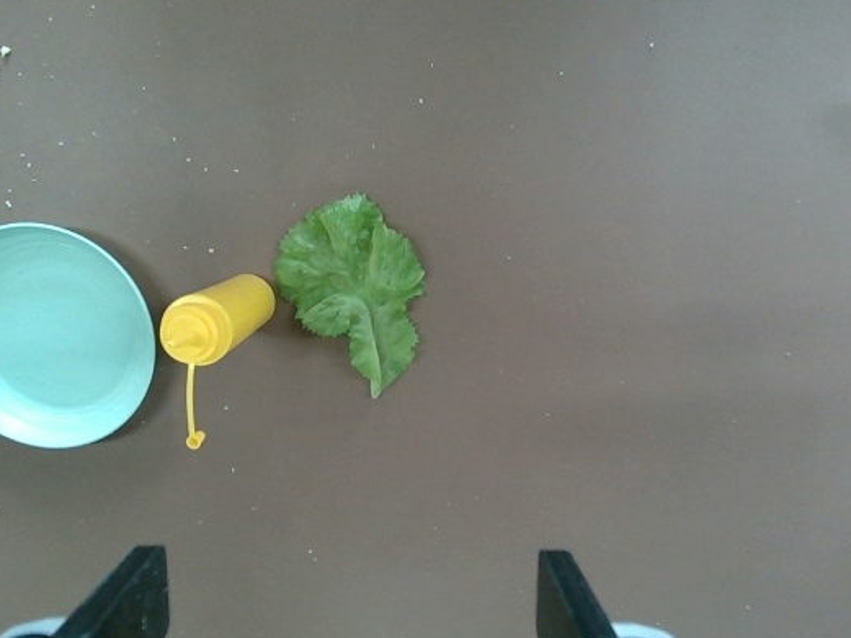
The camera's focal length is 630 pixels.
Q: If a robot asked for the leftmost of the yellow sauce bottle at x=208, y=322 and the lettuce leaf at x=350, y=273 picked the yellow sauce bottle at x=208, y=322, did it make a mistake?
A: no
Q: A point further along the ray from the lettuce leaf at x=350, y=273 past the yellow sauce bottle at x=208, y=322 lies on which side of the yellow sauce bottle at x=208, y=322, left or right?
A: left
